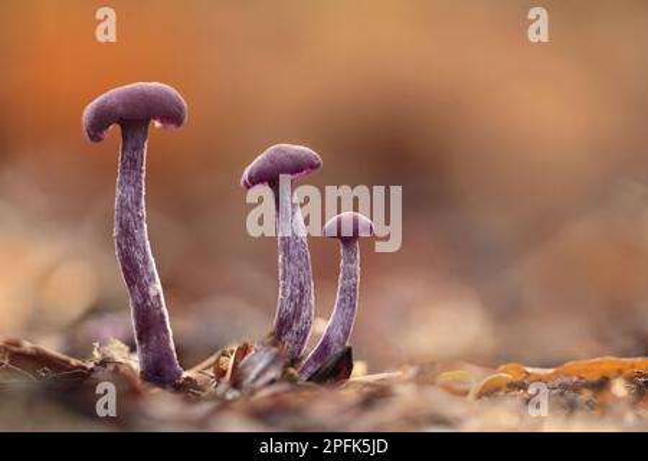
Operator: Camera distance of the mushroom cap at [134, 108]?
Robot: 27.6 centimetres
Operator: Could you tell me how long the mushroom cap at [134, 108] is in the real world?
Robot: 2.5 centimetres
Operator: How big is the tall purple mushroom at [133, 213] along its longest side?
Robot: 7.4 centimetres
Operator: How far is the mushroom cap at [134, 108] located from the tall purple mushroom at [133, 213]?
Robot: 2.9 centimetres
